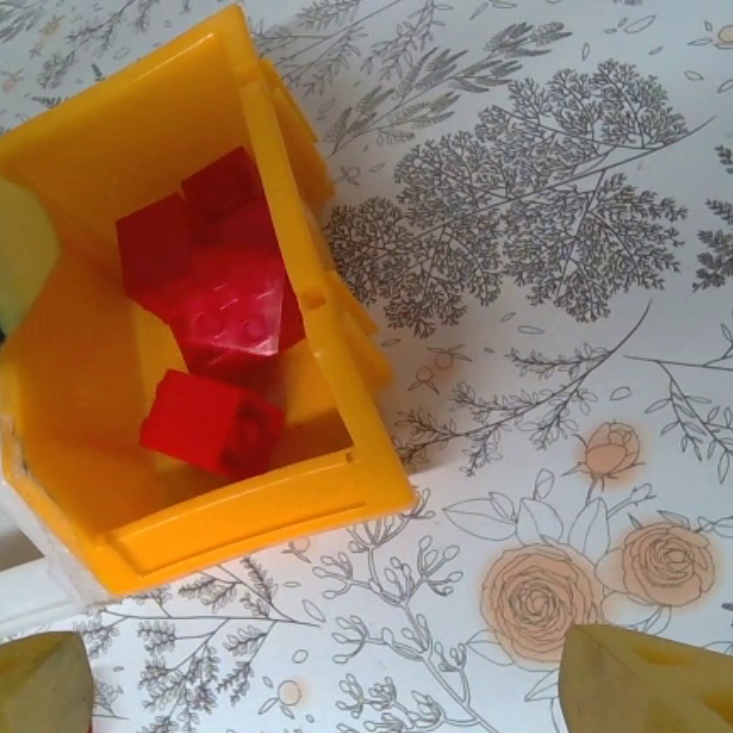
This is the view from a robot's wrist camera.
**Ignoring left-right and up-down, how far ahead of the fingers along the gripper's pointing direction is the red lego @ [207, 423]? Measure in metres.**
0.148 m

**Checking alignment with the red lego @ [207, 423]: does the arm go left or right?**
Left

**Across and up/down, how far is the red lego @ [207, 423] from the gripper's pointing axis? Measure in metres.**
0.040 m to the left, then 0.036 m down

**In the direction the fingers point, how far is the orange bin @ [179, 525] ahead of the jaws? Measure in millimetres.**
121 mm

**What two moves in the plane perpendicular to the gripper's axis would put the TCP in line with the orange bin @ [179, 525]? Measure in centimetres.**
4.8 cm to the left, then 6.2 cm down

